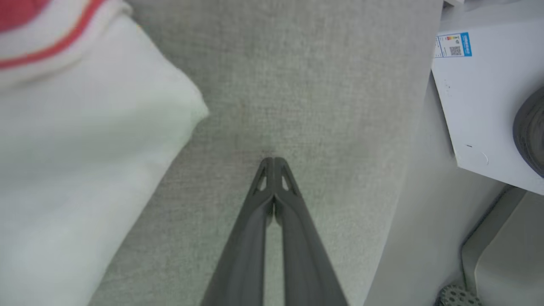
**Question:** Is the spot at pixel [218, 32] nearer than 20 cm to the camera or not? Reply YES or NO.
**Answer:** YES

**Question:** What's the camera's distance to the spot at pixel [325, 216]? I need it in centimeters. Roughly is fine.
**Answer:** Estimated at 16 cm.

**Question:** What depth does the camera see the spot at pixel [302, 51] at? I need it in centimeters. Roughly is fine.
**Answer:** That's 12 cm.

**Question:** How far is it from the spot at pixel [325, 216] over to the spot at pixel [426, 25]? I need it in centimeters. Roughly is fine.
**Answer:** Best guess: 17 cm.

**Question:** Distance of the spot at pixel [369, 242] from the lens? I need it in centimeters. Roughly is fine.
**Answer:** 20 cm from the camera.

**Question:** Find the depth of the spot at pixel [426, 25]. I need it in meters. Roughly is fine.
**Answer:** Estimated at 0.16 m.

